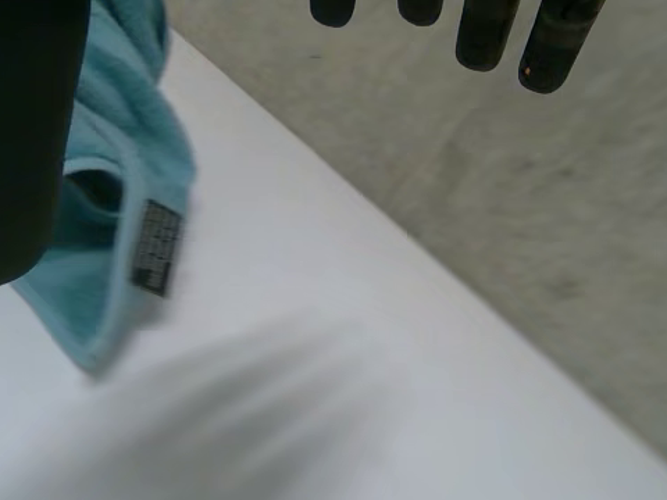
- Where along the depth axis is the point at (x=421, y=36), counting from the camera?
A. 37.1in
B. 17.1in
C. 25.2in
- C
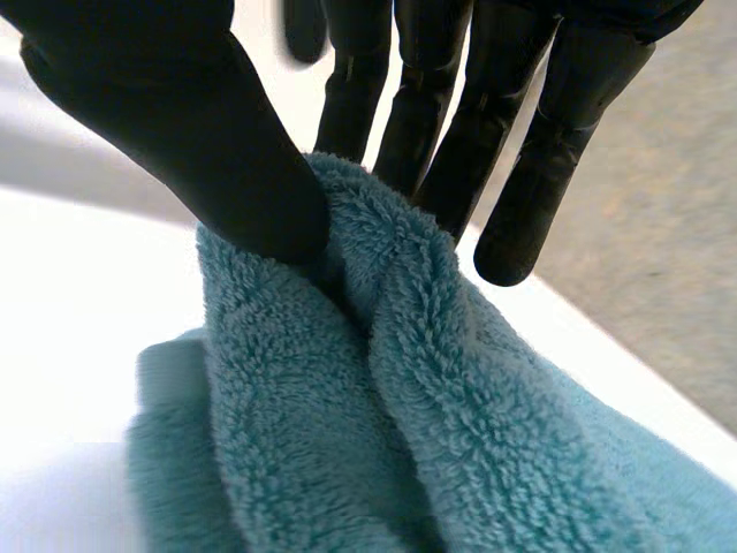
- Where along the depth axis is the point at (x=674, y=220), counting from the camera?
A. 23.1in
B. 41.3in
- A
